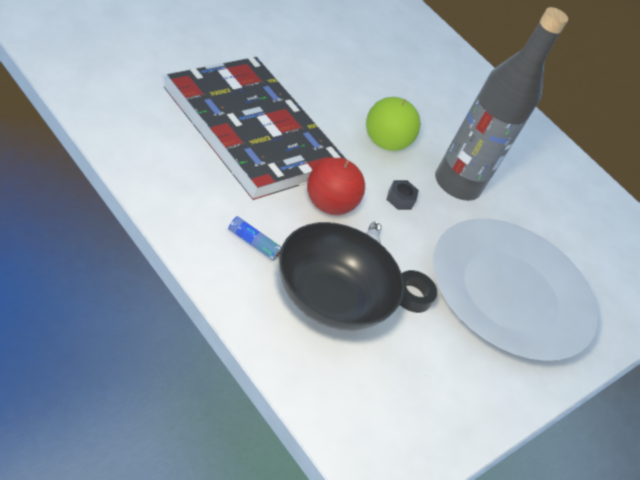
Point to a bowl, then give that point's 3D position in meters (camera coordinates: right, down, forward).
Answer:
(340, 276), at (0.026, 0.046, 1.155)

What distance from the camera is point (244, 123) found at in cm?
126.2

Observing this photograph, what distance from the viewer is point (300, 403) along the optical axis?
1015mm

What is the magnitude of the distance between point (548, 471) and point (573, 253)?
3.533ft

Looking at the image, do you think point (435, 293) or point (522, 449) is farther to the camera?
point (522, 449)

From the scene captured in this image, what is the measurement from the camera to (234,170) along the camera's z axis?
1219 mm

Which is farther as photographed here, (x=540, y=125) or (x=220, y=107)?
(x=540, y=125)

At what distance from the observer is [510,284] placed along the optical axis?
1.244m

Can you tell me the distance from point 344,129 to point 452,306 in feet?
1.127

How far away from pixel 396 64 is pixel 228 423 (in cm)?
94.1

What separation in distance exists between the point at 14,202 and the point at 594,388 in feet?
5.234

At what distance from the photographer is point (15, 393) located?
1944mm

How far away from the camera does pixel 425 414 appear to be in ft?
3.472

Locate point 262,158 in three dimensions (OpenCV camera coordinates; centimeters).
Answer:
(-7.6, -10.8, 122.6)

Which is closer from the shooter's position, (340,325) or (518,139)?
(340,325)

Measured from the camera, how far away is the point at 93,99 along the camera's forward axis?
123.6cm

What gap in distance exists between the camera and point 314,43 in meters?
1.487

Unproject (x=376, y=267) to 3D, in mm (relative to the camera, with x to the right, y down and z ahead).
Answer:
(71, 34, 1156)
